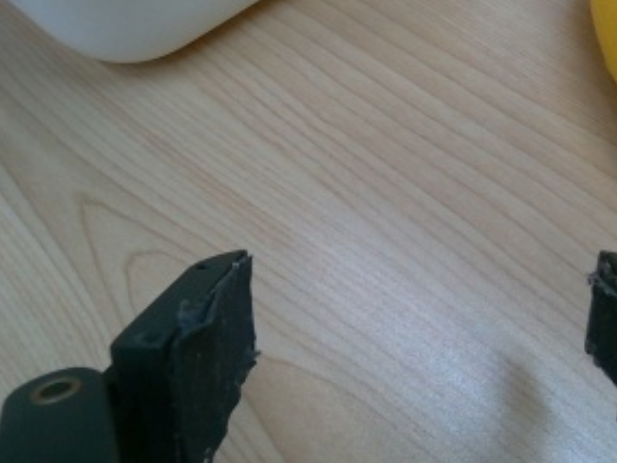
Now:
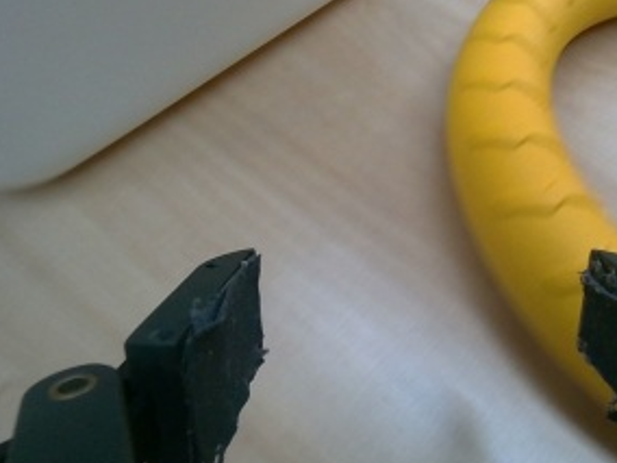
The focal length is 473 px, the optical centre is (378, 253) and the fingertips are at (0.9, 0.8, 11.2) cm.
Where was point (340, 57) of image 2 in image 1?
out of view
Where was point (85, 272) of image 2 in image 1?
[209, 146]
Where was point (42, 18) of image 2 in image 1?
out of view
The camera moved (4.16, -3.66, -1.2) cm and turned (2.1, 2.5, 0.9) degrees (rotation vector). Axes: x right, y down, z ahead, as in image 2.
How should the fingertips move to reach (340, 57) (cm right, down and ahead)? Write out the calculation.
Match in image 1: out of view, so can't triangulate
Depth by eye ~ 23.2 cm
Right of the camera = (x - centre x) * depth / focal length = (340 - 378) * 23.2 / 473 = -1.9 cm
Down from the camera = (y - centre y) * depth / focal length = (57 - 253) * 23.2 / 473 = -9.6 cm
Offset = (right, down, depth) - fingertips = (-1.9, -9.6, 23.2) - (0.9, 0.8, 11.2) = (-2.8, -10.4, 12.0) cm
If I closed now, would that point be between the fingertips? no
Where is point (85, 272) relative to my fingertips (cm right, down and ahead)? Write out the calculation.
Match in image 1: (209, 146)
Lens distortion: small
Without the rotation = (209, 146) rotated by (-2.1, -2.5, -0.9) degrees = (185, 165)
Shift in y = 165 - 272 = -107 px
Pixels from centre = 165 - 253 = -88 px
Depth = (focal length * move down - pixels from centre * move ahead) / shift = (473 * (-3.66) - (-88) * (-1.2)) / (-107) = (-1731.18 - 105.6) / (-107) = -1836.78 / (-107) = 17.2 cm
Right of the camera = (x - centre x) * depth / focal length = (85 - 378) * 17.2 / 473 = -10.7 cm
Down from the camera = (y - centre y) * depth / focal length = (272 - 253) * 17.2 / 473 = 0.7 cm
Offset = (right, down, depth) - fingertips = (-10.7, 0.7, 17.2) - (0.9, 0.8, 11.2) = (-11.6, -0.1, 6.0) cm
If I closed now, would that point be between the fingertips? no
